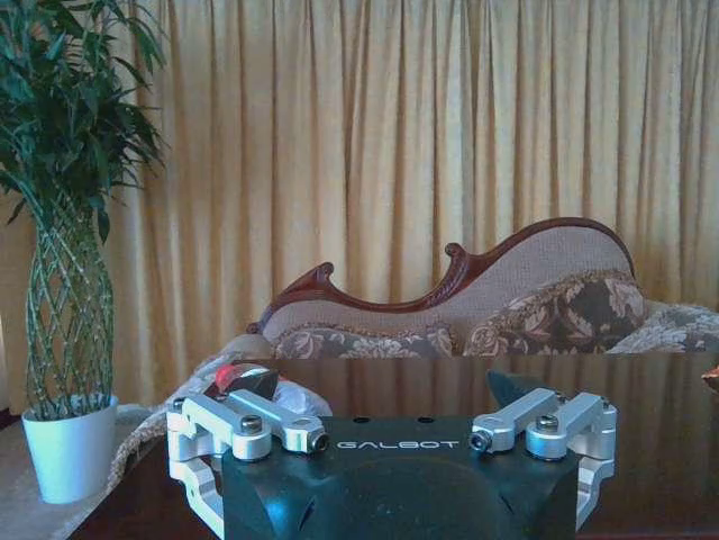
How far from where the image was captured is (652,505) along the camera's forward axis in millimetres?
352

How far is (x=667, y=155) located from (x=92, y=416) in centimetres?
313.3

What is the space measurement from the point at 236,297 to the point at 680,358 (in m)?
2.122

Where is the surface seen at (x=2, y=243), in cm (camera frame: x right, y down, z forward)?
(-191.6, -17.1, 234.6)

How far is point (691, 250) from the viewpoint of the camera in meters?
2.551

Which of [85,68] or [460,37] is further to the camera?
[460,37]

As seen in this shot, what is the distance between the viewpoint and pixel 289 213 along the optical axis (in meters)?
2.429

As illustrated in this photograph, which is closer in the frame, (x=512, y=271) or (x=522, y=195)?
(x=512, y=271)

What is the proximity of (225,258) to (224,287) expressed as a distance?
163 millimetres

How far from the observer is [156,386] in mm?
2456

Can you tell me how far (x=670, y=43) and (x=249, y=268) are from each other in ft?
8.659

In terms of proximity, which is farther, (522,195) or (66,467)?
(522,195)

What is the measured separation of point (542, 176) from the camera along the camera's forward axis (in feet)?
8.124

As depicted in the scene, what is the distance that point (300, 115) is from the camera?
7.815 ft

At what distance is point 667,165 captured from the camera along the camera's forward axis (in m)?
2.470

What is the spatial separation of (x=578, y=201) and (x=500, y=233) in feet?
1.591

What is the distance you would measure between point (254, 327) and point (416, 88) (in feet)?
5.007

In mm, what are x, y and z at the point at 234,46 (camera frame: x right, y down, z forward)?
(-672, -1208, 2323)

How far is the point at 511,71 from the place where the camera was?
2.405 meters

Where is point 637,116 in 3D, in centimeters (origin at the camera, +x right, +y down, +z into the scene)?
(154.7, -89.2, 246.3)

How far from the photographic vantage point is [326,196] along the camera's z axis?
2408 mm
